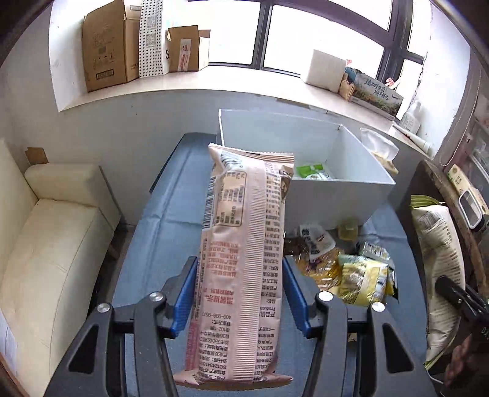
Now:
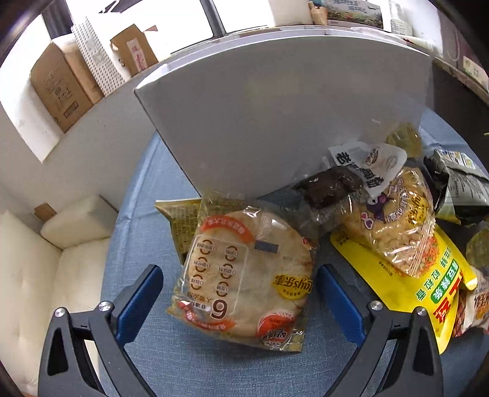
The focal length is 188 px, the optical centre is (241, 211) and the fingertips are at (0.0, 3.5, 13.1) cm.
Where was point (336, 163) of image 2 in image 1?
[300, 235]
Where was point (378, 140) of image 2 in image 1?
[330, 225]
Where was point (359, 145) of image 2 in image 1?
[317, 227]
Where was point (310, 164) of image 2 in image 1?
[287, 230]
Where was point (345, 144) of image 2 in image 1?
[309, 224]
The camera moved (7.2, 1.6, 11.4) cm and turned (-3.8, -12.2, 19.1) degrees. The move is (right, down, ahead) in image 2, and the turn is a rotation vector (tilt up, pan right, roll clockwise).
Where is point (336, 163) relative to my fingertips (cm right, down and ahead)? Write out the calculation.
In image 1: (300, 235)
Lens distortion: too large to triangulate
Estimated depth ≈ 13.7 cm
Right of the camera ≈ 7.9 cm
Down from the camera ≈ -3.9 cm
From the fingertips = (right, down, depth) − fingertips = (7.9, -3.9, 13.7) − (0.0, 3.5, 13.1) = (7.9, -7.4, 0.6) cm
Is that point where the fingertips would close? no
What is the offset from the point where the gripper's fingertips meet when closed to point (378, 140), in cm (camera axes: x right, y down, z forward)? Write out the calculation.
In image 1: (330, 225)
Lens distortion: too large to triangulate
Estimated depth ≈ 14.4 cm
Right of the camera ≈ 14.0 cm
Down from the camera ≈ -7.3 cm
From the fingertips = (right, down, depth) − fingertips = (14.0, -7.3, 14.4) − (0.0, 3.5, 13.1) = (14.0, -10.8, 1.3) cm
Is that point where the fingertips would close? no
